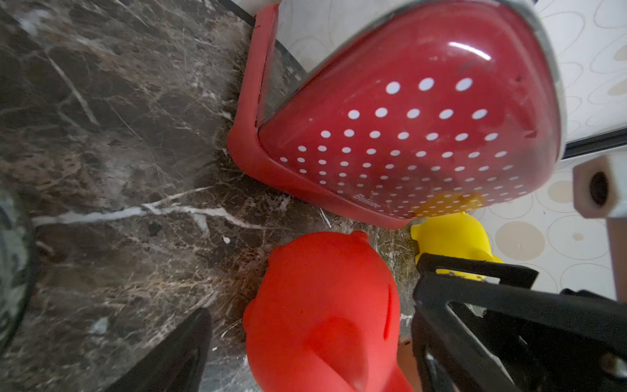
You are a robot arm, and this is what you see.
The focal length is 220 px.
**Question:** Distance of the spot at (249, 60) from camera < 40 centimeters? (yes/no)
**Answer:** yes

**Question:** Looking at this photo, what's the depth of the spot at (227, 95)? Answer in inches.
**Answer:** 8.1 inches

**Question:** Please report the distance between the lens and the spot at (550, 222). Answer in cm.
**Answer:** 59.7 centimeters

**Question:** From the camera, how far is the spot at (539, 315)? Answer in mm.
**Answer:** 88 millimeters

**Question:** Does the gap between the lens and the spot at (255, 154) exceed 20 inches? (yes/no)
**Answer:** no

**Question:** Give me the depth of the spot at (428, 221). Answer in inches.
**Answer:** 14.9 inches

